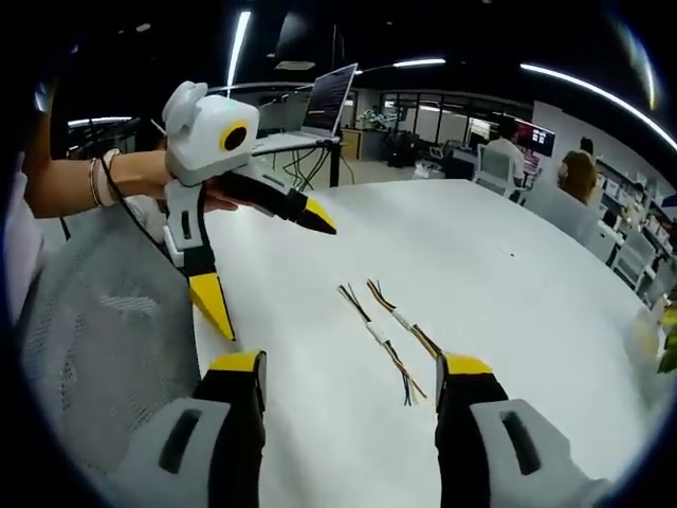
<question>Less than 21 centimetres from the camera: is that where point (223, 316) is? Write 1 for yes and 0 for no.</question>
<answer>1</answer>
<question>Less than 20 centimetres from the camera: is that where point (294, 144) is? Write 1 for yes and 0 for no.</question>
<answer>0</answer>
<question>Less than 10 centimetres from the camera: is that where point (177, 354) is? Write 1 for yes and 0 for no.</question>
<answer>0</answer>
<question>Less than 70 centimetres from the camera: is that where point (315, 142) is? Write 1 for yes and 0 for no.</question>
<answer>1</answer>
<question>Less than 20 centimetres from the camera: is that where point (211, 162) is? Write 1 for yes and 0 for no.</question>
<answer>1</answer>
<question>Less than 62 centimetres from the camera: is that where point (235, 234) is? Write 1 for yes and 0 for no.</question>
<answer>1</answer>
